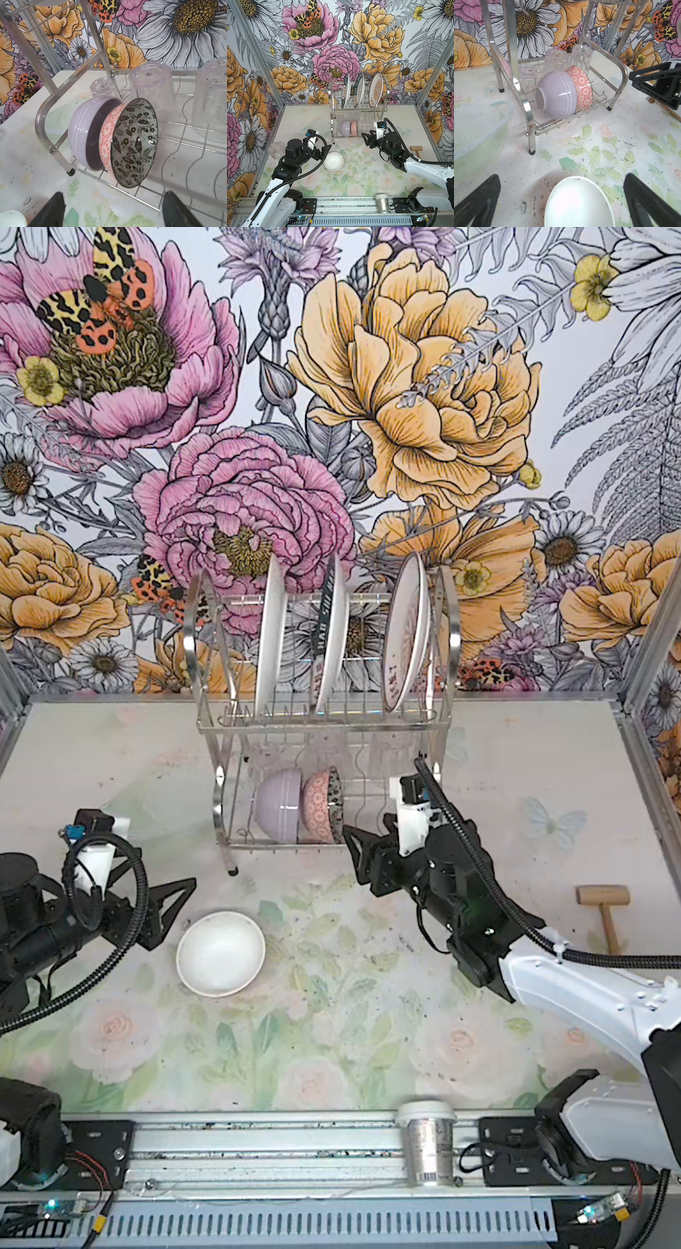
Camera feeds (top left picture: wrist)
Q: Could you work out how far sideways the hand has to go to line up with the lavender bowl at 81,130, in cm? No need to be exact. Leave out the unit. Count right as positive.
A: -4
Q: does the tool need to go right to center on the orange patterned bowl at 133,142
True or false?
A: true
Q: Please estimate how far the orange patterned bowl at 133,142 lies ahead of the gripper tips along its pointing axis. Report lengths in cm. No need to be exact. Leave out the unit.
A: 16
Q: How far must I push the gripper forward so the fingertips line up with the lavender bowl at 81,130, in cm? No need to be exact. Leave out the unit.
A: 11
